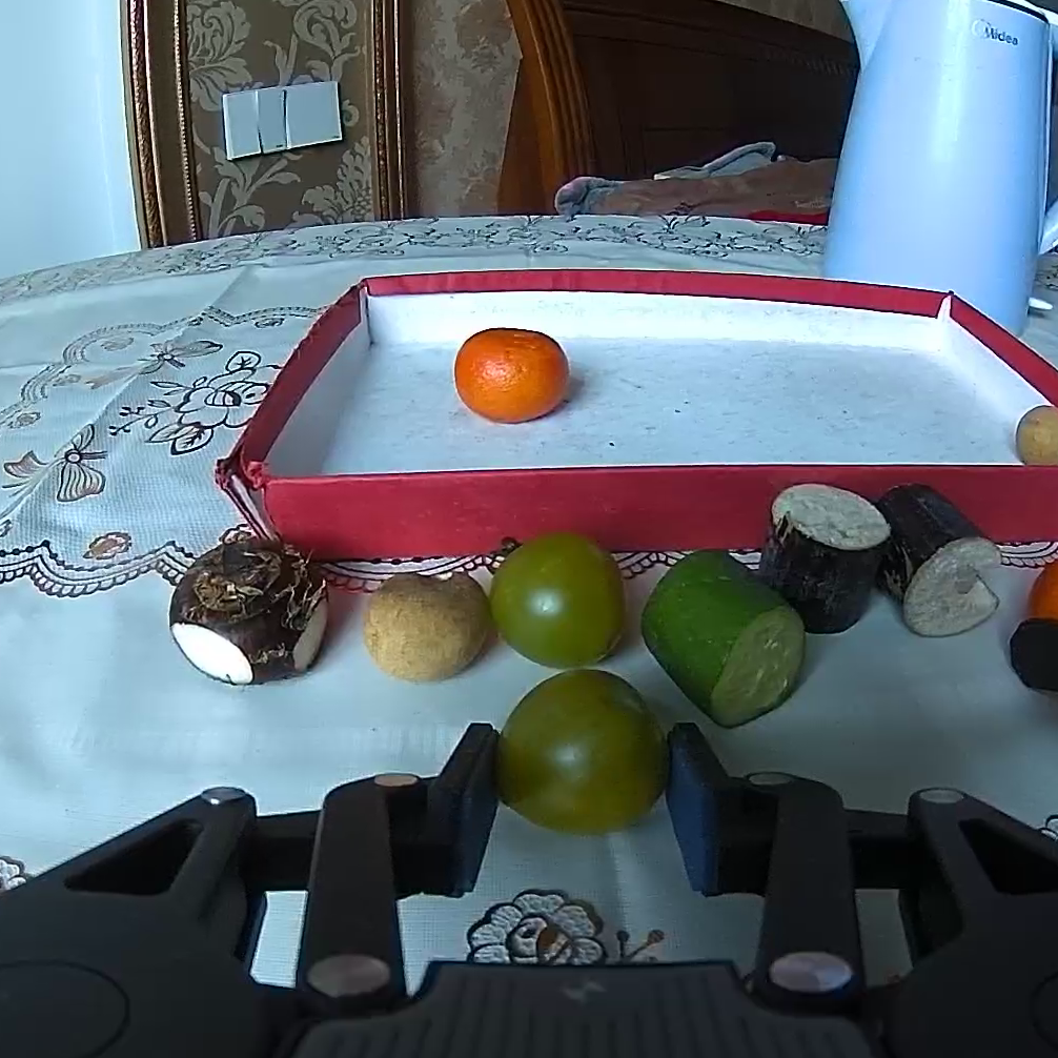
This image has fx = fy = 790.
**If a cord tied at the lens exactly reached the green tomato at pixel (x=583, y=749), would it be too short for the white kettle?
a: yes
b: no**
a

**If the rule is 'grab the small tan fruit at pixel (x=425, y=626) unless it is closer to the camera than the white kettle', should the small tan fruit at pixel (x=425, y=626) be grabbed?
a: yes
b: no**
b

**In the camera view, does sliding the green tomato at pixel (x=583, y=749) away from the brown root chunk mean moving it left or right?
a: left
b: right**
b

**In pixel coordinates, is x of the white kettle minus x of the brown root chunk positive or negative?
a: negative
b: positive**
b

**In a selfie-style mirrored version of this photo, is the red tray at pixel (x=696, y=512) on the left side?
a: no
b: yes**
b

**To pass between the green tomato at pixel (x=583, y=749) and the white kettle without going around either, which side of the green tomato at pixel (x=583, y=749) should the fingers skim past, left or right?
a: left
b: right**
b

